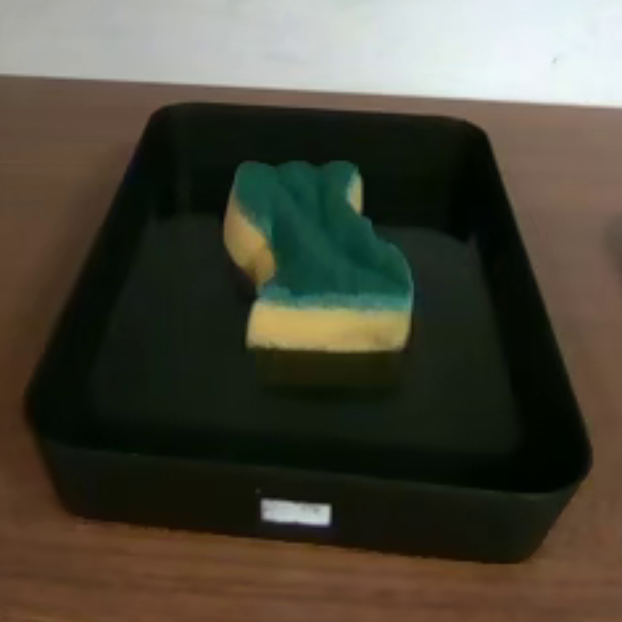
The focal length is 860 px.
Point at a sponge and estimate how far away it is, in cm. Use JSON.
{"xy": [328, 272], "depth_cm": 37.1}
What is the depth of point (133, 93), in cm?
61.6
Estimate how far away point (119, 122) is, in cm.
57.7
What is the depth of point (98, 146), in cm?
54.6
